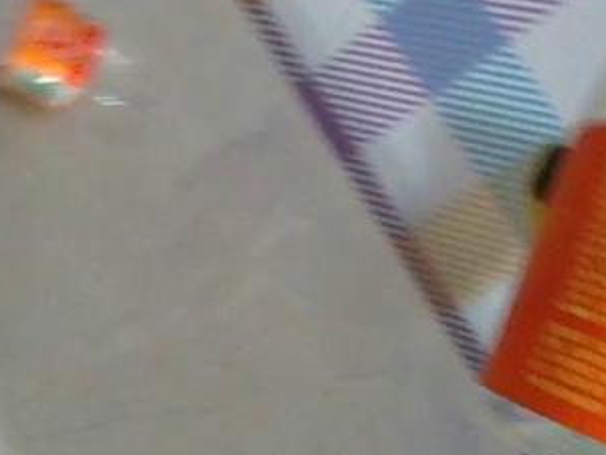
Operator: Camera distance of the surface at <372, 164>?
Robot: about 30in
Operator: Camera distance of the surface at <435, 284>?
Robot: about 30in
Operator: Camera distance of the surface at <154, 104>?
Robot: about 21in
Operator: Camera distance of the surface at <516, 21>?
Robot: about 26in
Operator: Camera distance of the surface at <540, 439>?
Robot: about 8in
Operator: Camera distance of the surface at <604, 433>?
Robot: about 7in
